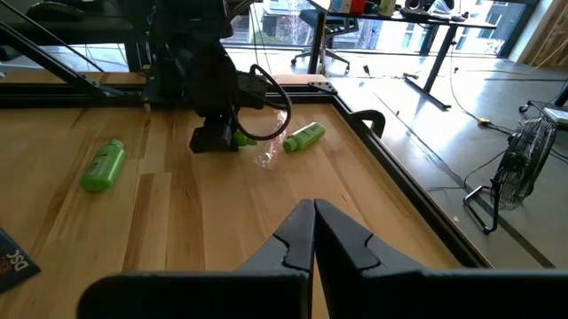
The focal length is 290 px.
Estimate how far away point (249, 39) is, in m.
3.49
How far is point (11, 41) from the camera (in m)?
0.47
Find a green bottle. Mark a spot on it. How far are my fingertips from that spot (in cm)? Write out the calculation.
Where the fingertips would meet: at (317, 207), depth: about 10.9 cm
Green bottle: at (99, 177), depth: about 38.9 cm
Forward = object depth - fingertip depth = 38.9 - 10.9 = 28.0 cm
Right of the fingertips: about -27.1 cm
Down from the fingertips: about 0.7 cm
Total distance = sqrt(forward^2 + right^2 + down^2) = sqrt(28.0^2 + (-27.1)^2 + 0.7^2) = 39.0 cm
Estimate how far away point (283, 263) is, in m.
0.06
